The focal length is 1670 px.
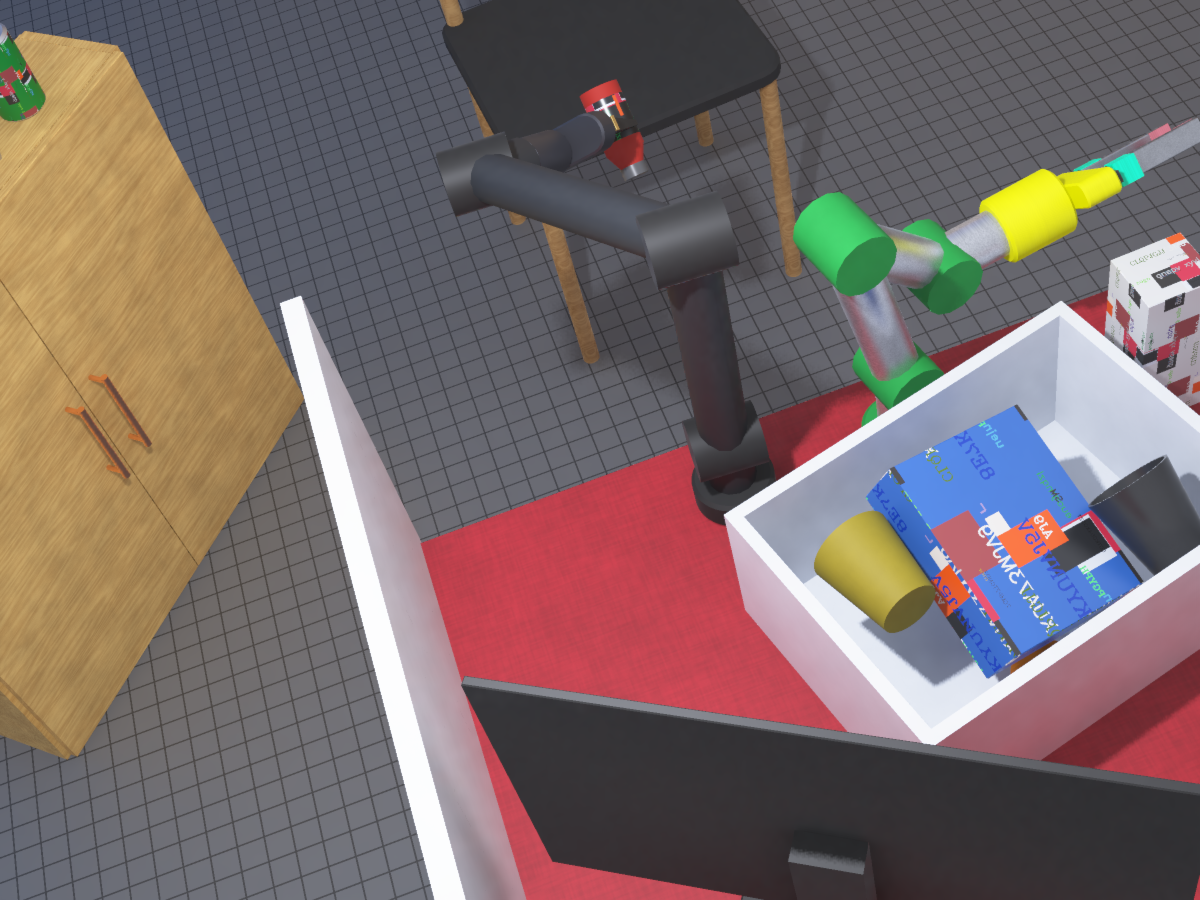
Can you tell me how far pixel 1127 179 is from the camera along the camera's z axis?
5.213 ft

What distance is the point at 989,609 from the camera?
1.462 m

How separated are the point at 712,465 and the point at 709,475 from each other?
0.014 metres

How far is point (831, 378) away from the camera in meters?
2.715

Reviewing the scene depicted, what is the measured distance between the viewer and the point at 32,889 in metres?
2.427

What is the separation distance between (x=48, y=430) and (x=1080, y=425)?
1406mm

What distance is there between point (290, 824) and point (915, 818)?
144.0 centimetres

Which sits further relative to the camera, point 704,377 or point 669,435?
point 669,435

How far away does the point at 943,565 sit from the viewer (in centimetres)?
148.9

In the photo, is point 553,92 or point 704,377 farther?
point 553,92

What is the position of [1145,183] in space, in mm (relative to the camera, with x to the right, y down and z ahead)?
(928, -454, 2840)

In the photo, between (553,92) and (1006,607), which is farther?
(553,92)

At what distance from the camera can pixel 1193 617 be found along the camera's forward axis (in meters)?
1.503

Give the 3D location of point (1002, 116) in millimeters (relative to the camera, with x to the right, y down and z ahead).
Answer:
(723, -599, 2999)

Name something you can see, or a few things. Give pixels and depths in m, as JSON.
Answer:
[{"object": "bottle", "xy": [625, 140], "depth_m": 1.867}, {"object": "cup", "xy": [1151, 514], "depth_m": 1.478}]

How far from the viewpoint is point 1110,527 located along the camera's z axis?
1510 millimetres

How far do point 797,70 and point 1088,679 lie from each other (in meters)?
1.945

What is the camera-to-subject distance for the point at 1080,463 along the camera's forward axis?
170.8cm
